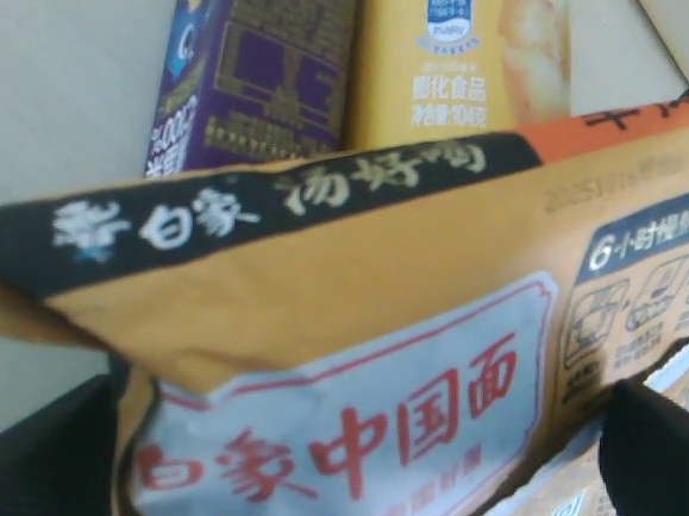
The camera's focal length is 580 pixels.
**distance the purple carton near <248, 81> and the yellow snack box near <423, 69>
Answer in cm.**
approx. 4.0 centimetres

